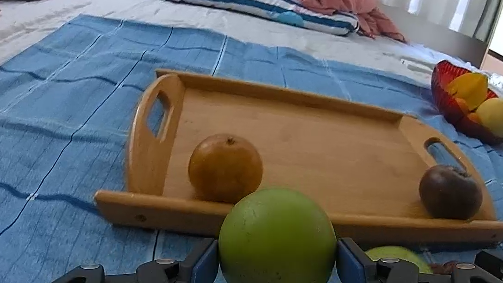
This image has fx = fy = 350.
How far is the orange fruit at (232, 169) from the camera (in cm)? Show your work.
Physical size ≈ 5.3 cm
Opposite edges: (188, 163), (263, 174)
Apparent size = √((263 - 188)² + (174 - 163)²) = 76 px
Depth = focal length × physical size / apparent size = 350 × 5.3 / 76 = 24.4 cm
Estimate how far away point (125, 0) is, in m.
0.96
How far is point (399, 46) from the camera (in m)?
1.33
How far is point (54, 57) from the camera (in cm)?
41.0
